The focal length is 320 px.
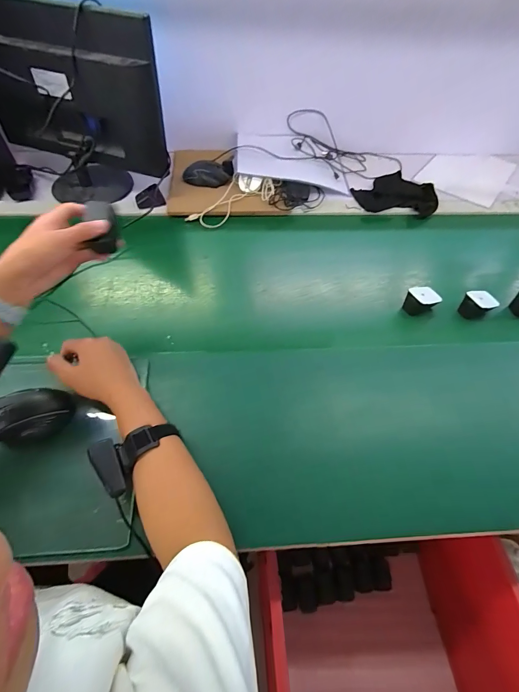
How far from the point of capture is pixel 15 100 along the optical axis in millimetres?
694

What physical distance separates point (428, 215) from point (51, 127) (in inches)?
36.44

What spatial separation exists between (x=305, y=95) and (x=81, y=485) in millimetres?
1004

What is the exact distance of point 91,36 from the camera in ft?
1.979

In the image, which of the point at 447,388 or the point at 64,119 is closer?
the point at 447,388

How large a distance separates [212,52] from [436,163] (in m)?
0.691

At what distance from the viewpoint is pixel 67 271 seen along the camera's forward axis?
45.0 cm

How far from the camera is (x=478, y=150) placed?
0.978m

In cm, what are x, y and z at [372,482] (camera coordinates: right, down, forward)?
(20.4, 24.7, 58.0)

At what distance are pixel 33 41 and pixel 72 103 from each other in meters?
0.119

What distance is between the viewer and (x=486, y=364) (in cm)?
59.4

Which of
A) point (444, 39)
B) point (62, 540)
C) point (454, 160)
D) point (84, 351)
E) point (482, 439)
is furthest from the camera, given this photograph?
point (454, 160)

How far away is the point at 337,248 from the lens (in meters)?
0.750

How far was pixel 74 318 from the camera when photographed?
0.611 meters

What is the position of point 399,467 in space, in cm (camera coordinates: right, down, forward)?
(25.1, 21.9, 57.9)

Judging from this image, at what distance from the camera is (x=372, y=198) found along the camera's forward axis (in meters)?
0.845

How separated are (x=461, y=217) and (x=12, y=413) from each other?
1.033 metres

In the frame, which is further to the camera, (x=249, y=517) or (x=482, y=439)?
(x=482, y=439)

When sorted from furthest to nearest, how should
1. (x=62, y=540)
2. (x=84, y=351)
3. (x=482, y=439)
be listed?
1. (x=482, y=439)
2. (x=84, y=351)
3. (x=62, y=540)

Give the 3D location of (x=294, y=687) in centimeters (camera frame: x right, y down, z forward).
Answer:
(7.2, 70.8, 66.4)

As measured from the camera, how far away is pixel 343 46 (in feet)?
2.492

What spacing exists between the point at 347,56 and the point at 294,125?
0.186 m

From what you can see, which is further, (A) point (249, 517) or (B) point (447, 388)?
(B) point (447, 388)
